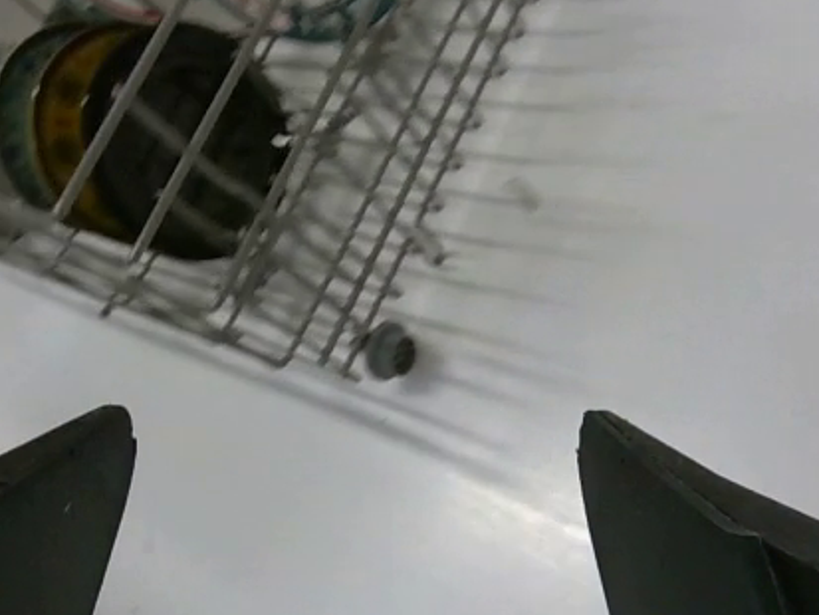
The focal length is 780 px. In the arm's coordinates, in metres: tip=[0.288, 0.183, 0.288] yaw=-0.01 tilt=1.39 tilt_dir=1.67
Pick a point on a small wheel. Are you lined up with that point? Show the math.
Small wheel: pixel (389, 346)
Where the gripper would land, going straight down: (660, 607)
Gap right in the picture ≈ -0.118 m
Gap up in the picture ≈ 0.144 m
Picture right, in the arm's axes = (cos(yaw), sin(yaw)) = (cos(-0.01), sin(-0.01)) = (1.000, -0.010)
Picture up, in the arm's axes = (-sin(yaw), cos(yaw)) = (0.010, 1.000)
Move = gap right × picture right + gap up × picture up = -0.118 × (1.000, -0.010) + 0.144 × (0.010, 1.000) = (-0.117, 0.145) m
New position = tip + move = (0.288, 0.183) + (-0.117, 0.145) = (0.171, 0.328) m
Distance to move = √((-0.117)² + 0.145²) = 0.186 m
Lined up (within 0.02 m)? 0.186 ≥ 0.02, so no
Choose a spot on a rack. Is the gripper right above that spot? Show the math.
Rack: pixel (385, 102)
Where the gripper would land, going straight down: (660, 607)
Gap right in the picture ≈ -0.126 m
Gap up in the picture ≈ 0.340 m
Picture right, in the arm's axes = (cos(yaw), sin(yaw)) = (cos(-0.01), sin(-0.01)) = (1.000, -0.010)
Picture up, in the arm's axes = (-sin(yaw), cos(yaw)) = (0.010, 1.000)
Move = gap right × picture right + gap up × picture up = -0.126 × (1.000, -0.010) + 0.340 × (0.010, 1.000) = (-0.123, 0.341) m
New position = tip + move = (0.288, 0.183) + (-0.123, 0.341) = (0.165, 0.524) m
Distance to move = √((-0.123)² + 0.341²) = 0.363 m
Lined up (within 0.02 m)? 0.363 ≥ 0.02, so no
